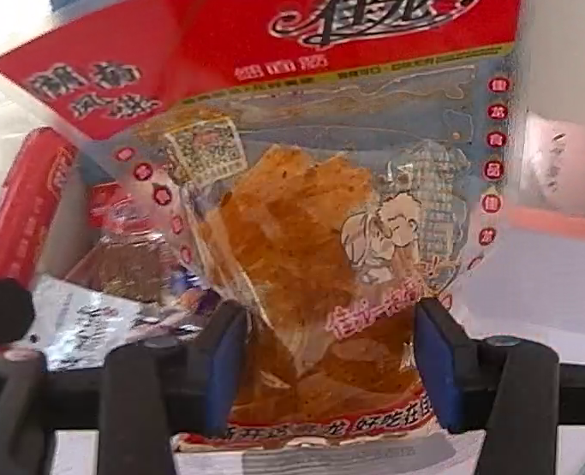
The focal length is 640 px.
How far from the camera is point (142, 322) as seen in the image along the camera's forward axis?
1.587ft

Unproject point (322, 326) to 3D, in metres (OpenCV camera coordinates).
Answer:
(0.006, 0.018, 0.130)

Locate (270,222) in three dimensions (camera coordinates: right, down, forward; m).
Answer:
(-0.004, -0.003, 0.126)

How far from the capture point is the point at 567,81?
397 mm

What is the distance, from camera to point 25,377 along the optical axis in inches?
3.27

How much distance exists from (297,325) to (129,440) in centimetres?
6.3

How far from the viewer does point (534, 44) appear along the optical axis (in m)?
0.390

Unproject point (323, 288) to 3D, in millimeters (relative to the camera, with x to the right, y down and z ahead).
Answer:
(6, 10, 128)

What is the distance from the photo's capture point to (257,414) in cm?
13.7

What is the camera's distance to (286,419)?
136 millimetres

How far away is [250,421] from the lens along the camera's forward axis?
0.138 metres

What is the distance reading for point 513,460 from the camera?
6.5 cm

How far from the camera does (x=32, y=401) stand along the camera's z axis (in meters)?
0.079

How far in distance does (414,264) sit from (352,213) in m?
0.017
